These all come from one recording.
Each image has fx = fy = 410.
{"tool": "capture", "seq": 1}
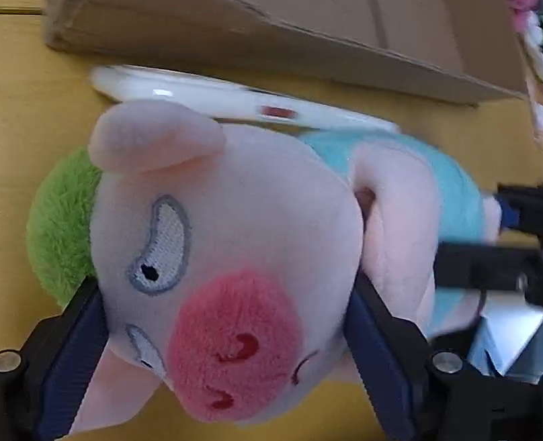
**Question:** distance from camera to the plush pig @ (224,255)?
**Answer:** 3.5 inches

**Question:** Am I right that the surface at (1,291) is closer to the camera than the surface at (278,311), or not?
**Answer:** no

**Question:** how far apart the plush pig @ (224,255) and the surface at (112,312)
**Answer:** 1.4 inches

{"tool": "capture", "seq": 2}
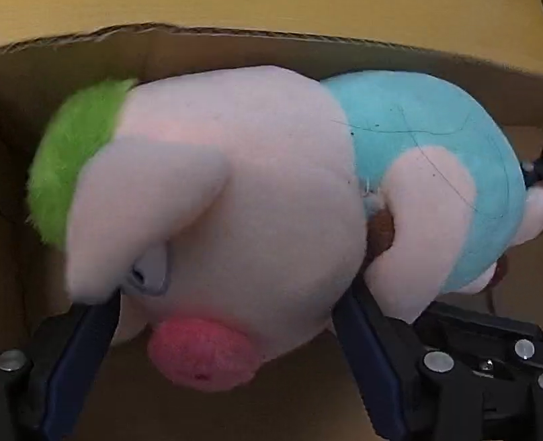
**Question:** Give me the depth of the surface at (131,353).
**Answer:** 6.9 inches

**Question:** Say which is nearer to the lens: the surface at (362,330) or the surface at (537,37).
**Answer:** the surface at (362,330)

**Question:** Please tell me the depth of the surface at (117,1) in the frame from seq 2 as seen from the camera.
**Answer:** 9.0 inches

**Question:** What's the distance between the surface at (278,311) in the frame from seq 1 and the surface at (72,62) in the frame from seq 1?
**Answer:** 6.3 inches

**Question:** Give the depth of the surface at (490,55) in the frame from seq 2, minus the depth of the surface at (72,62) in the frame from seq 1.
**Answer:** 8.5 inches

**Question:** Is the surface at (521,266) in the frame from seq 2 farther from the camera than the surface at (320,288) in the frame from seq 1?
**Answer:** yes

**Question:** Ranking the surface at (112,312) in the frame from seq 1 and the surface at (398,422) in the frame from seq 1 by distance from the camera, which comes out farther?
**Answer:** the surface at (112,312) in the frame from seq 1

